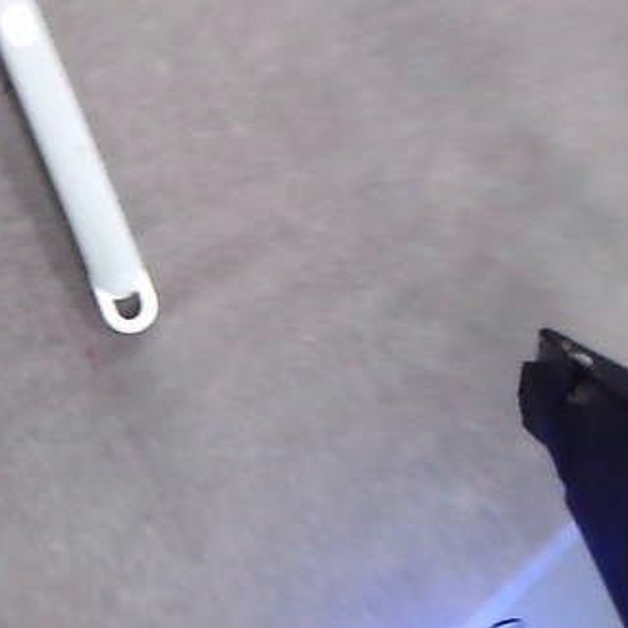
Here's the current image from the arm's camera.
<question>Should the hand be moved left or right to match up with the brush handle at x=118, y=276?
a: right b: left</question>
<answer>b</answer>
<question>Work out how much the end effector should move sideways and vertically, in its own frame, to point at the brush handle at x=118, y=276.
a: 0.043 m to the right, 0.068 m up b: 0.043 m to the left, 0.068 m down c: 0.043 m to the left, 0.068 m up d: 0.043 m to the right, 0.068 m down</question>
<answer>b</answer>
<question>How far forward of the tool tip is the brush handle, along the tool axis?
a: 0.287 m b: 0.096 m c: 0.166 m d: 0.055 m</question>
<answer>c</answer>
